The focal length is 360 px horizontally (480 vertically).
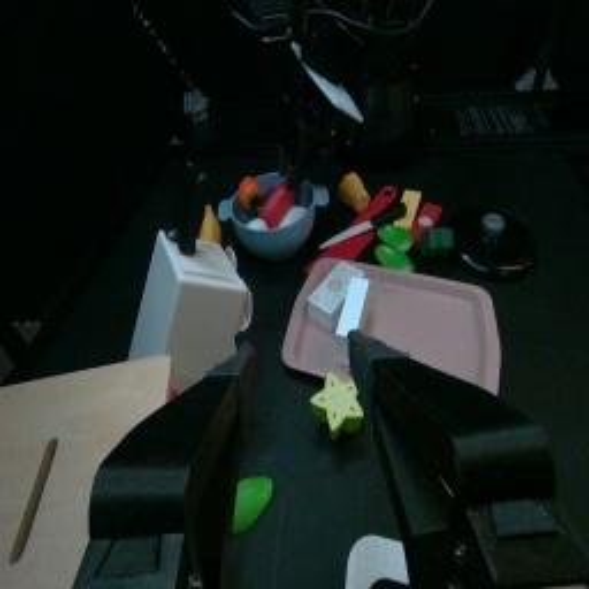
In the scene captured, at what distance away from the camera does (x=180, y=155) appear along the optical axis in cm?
81.8

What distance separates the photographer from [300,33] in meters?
0.42

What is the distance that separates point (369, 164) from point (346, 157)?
0.05 meters

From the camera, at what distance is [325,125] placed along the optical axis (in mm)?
459

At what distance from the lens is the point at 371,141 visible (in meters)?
0.66

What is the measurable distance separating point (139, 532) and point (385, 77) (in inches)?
26.05

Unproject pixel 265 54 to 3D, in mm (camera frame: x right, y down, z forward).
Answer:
(-74, -450, 884)

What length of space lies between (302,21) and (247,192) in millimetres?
203

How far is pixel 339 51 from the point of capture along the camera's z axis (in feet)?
1.43

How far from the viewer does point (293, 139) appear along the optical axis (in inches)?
19.14

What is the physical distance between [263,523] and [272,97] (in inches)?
31.74

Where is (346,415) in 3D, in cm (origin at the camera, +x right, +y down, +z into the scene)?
(4.9, 8.5, 34.7)

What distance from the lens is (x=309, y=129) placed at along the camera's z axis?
0.46 meters

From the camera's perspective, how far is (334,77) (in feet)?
1.48
